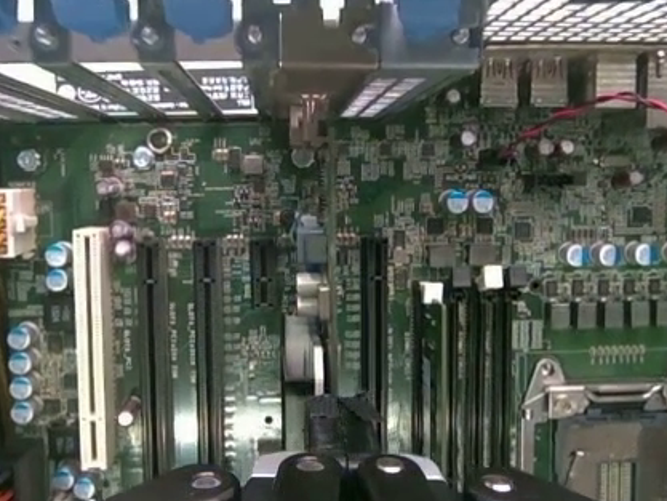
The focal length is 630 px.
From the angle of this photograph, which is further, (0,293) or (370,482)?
(0,293)

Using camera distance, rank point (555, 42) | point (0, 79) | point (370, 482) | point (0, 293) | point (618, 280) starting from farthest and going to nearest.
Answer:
1. point (618, 280)
2. point (0, 293)
3. point (555, 42)
4. point (0, 79)
5. point (370, 482)

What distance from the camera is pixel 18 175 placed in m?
0.224

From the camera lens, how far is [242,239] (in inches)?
9.18

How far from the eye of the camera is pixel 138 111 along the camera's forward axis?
203 millimetres

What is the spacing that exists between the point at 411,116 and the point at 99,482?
0.179 metres

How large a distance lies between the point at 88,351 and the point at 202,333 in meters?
0.040

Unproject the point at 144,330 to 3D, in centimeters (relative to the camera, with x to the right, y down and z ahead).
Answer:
(-7.0, 2.9, 23.2)

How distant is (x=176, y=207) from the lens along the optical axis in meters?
0.230

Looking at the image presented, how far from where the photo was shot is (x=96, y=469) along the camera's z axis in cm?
23.4

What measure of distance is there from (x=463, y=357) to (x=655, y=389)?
0.077 meters

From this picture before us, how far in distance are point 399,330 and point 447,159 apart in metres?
0.067

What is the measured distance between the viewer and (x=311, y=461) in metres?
0.112

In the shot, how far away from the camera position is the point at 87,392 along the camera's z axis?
0.222 meters

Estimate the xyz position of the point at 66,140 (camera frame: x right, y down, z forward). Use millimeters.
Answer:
(-98, -40, 224)

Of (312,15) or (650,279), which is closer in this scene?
(312,15)

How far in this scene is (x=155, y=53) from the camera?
0.121 m

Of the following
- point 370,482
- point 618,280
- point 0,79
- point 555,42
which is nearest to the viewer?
point 370,482

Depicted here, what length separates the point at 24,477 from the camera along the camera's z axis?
0.712 feet

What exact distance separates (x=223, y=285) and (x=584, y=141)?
0.146m

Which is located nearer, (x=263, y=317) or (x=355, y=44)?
(x=355, y=44)

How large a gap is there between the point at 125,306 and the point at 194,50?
133 millimetres

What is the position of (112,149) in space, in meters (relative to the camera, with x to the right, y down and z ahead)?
(-0.081, -0.037, 0.226)
